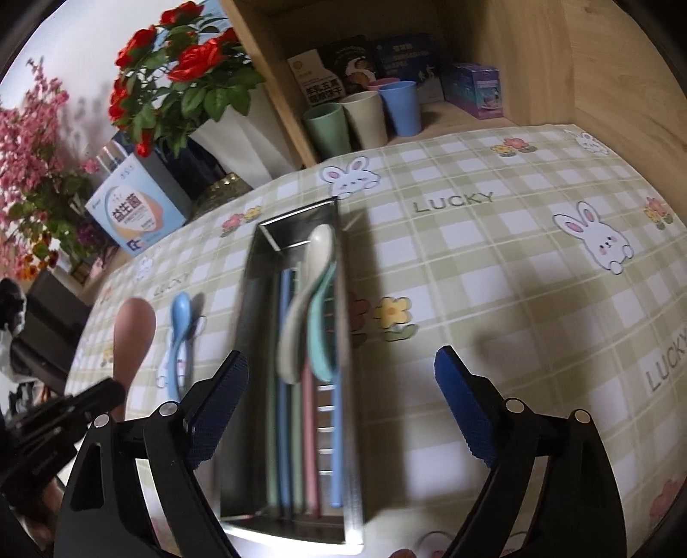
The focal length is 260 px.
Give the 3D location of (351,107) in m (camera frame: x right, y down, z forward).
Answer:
(0.022, -0.298, 0.372)

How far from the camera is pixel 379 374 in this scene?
0.580ft

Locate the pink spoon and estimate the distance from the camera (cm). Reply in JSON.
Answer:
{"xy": [132, 330], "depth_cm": 15.0}

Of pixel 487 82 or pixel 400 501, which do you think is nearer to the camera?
pixel 400 501

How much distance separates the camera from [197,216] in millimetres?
552

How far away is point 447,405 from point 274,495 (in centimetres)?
13.3

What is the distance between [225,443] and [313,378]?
0.081 m

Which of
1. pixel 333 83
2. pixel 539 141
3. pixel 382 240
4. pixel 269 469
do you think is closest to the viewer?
pixel 269 469

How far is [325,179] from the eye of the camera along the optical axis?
0.367m

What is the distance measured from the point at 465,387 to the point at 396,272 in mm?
151

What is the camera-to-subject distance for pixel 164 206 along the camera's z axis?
522mm

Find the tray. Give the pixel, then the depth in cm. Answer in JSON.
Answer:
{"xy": [249, 309], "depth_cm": 21.9}

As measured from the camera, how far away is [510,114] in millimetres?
364

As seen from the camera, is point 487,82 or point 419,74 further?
point 419,74

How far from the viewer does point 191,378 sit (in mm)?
231

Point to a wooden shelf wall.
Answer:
[571,59]

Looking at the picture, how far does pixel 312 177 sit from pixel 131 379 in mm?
352

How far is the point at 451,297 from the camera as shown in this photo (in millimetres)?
191

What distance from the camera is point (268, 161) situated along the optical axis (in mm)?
413

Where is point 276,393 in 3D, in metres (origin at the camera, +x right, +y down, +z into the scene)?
(-0.048, 0.084, 0.189)
